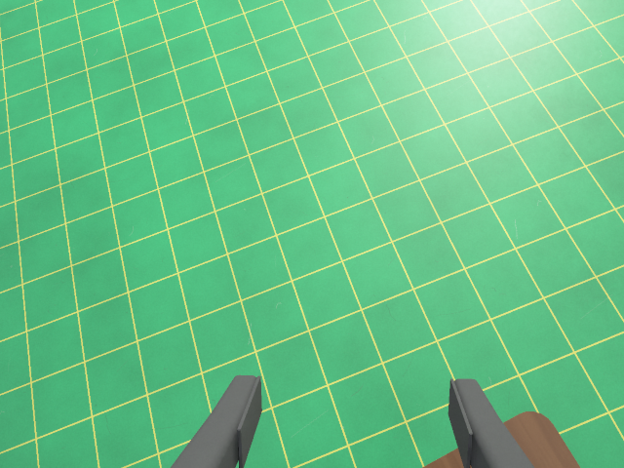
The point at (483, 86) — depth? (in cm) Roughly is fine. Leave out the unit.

30

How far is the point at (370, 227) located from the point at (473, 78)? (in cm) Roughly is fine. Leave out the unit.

12

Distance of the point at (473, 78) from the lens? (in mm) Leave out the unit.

305

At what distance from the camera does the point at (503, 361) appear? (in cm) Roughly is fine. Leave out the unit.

24

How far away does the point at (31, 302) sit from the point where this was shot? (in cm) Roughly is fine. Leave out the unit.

29

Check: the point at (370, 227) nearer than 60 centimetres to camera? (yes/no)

Yes.

